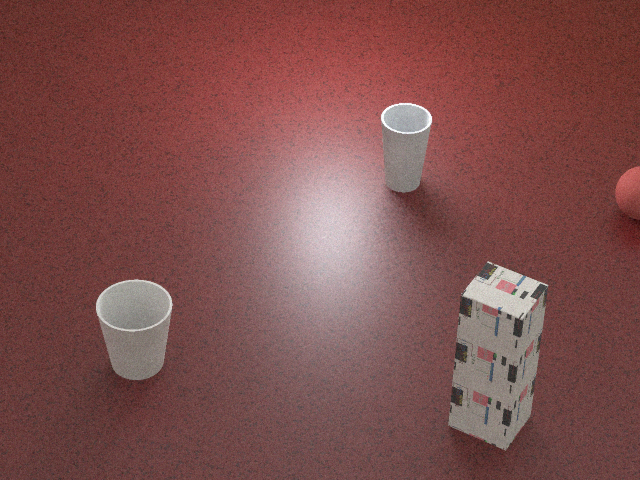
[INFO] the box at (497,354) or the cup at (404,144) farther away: The cup
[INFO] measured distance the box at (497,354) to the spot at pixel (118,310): 0.48 m
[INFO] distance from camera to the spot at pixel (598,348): 2.28 m
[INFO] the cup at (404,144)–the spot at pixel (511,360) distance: 0.48 m
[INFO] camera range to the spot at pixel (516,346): 2.03 m
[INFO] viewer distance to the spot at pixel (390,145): 2.45 m
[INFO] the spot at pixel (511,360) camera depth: 2.05 m
